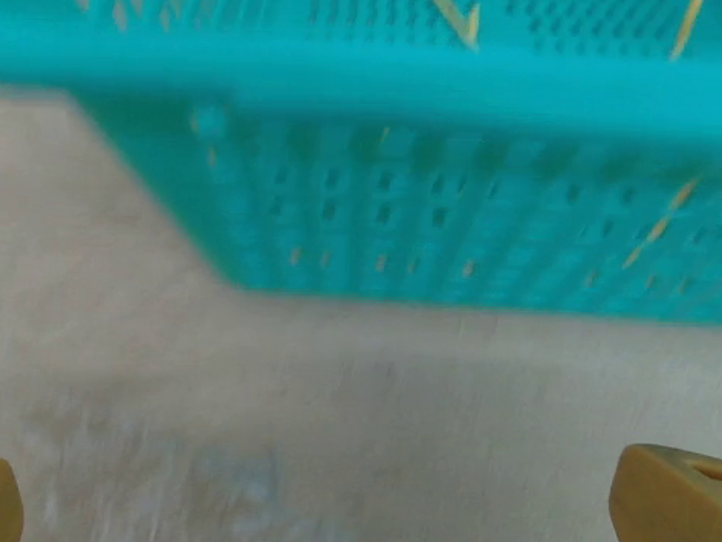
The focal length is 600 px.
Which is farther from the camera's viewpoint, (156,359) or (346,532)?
(156,359)

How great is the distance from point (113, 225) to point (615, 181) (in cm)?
15.4

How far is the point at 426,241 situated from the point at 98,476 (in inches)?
3.93

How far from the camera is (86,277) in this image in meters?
0.181

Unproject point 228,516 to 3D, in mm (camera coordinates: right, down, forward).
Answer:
(-32, 59, 142)

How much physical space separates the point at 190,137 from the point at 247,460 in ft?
0.287

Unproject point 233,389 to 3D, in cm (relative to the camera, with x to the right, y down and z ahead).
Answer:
(-3.5, 3.2, 16.1)

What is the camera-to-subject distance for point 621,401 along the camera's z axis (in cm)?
16.6

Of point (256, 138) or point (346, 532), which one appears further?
point (346, 532)

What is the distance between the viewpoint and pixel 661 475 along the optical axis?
8.7 cm

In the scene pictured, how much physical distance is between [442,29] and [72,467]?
0.224 metres

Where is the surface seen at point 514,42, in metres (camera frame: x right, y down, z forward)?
(0.066, -0.098, 0.260)

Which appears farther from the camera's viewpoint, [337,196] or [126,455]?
[126,455]

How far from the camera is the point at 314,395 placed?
0.161 meters

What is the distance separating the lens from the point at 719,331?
18.1 centimetres

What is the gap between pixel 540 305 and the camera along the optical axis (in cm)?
17.0

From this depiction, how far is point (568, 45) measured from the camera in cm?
26.0

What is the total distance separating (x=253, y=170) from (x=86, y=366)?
9.2cm

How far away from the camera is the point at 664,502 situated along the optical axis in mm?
86

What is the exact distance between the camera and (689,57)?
0.257 meters

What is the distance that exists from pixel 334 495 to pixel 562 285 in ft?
0.252

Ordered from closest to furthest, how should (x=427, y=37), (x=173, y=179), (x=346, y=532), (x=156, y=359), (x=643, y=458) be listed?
1. (x=643, y=458)
2. (x=173, y=179)
3. (x=346, y=532)
4. (x=156, y=359)
5. (x=427, y=37)

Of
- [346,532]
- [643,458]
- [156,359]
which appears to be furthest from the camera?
[156,359]
